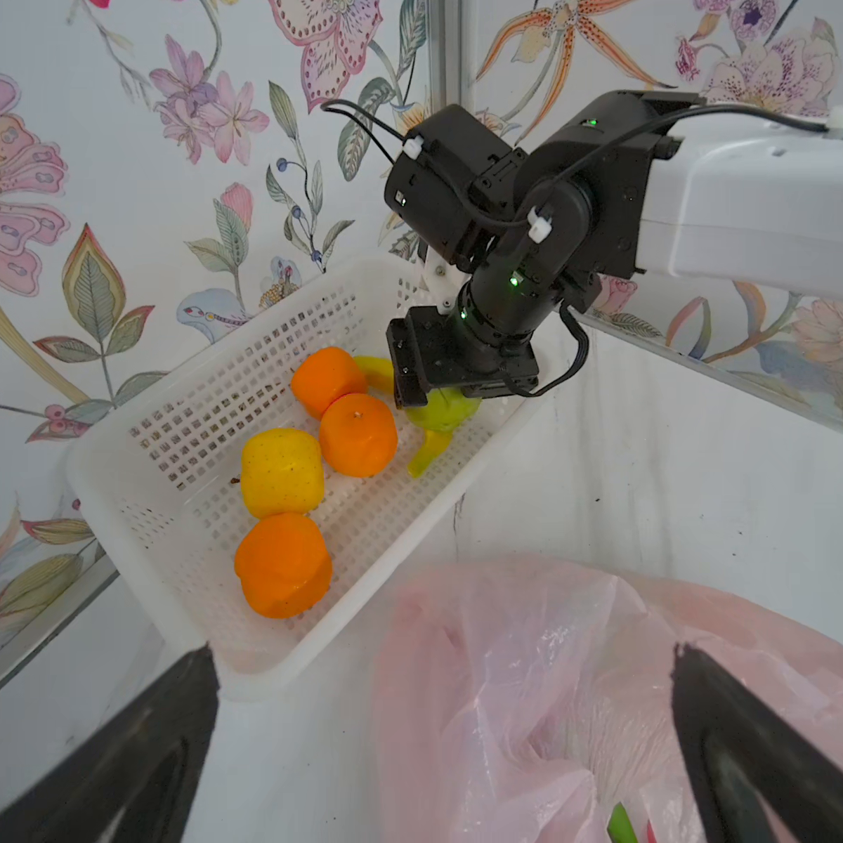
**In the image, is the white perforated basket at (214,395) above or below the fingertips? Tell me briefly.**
In the image, the white perforated basket at (214,395) is above the fingertips.

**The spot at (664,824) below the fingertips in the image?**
Yes.

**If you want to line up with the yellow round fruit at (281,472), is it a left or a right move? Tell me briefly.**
Confirmed: left.

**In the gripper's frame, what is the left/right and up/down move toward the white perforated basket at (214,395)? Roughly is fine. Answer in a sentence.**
You'd move 21 cm to the left and 10 cm down.

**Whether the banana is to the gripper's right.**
no

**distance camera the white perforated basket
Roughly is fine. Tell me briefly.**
Somewhere near 44 cm.

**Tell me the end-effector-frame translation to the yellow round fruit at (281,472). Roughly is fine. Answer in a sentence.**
Measured from the fingertips in the gripper's own frame, the yellow round fruit at (281,472) lies 14 cm to the left, 13 cm down and 26 cm forward.

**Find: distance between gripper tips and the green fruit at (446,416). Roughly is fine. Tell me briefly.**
33 cm, roughly.

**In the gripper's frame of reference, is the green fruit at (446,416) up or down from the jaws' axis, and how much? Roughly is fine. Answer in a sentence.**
The gripper's vertical error to the green fruit at (446,416), expressed in its own frame, is 10 cm down.

